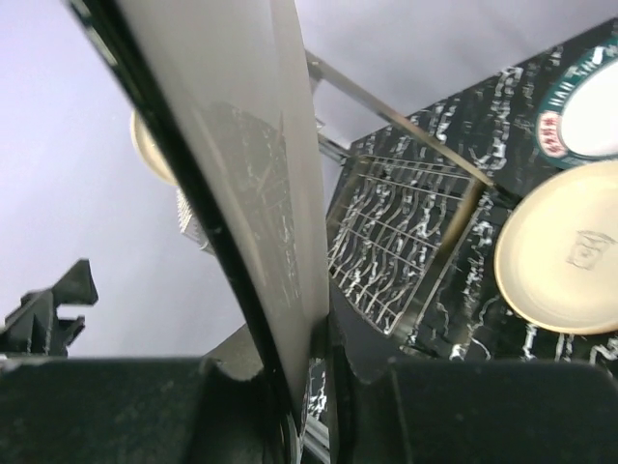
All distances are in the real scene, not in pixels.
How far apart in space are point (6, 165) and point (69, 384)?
985 millimetres

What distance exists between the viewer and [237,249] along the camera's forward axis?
0.066 m

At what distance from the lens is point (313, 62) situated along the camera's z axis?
396mm

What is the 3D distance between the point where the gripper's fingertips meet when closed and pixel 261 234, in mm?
76

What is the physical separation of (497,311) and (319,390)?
0.406 m

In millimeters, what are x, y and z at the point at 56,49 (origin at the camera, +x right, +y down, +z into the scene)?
(-568, -413, 828)

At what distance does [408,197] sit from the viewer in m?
0.770

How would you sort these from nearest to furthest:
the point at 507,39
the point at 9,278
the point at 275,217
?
the point at 275,217, the point at 507,39, the point at 9,278

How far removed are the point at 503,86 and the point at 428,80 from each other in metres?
0.157

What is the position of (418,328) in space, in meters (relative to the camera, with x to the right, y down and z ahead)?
(0.171, 0.148, 0.609)

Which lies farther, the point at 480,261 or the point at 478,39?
the point at 478,39

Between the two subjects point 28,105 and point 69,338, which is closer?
point 69,338

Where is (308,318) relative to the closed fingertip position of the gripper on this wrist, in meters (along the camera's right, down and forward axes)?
(0.001, 0.004, -0.044)

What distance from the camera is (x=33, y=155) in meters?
0.802

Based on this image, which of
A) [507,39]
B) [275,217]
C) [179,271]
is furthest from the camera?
[179,271]

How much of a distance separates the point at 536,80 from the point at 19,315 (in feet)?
2.676

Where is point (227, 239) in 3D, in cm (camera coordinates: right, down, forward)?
(-1.4, 0.1, 6.4)

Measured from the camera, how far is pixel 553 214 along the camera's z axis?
47.1 centimetres

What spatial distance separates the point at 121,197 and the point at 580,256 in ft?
2.922

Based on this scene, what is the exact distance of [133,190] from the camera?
0.898 meters

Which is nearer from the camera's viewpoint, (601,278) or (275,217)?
(275,217)

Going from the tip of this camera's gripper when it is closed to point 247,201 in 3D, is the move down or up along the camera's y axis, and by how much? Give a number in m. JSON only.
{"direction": "up", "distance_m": 0.026}

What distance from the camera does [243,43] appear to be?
0.076m

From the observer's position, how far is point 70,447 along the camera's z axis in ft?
0.096

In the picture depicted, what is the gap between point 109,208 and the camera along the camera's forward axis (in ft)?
2.856

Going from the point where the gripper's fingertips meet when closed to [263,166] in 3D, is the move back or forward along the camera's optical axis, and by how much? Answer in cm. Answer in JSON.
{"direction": "back", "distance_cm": 6.9}

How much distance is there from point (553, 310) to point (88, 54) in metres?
1.029
